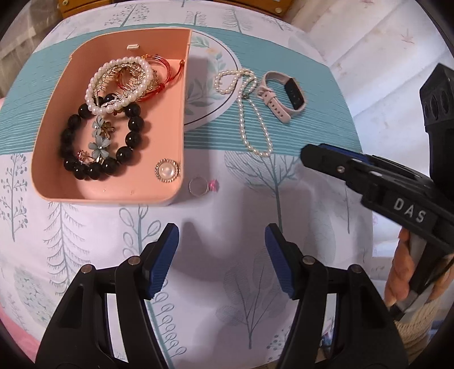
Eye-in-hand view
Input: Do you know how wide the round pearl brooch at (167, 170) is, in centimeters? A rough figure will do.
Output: 2
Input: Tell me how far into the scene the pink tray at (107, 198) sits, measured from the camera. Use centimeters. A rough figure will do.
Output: 12
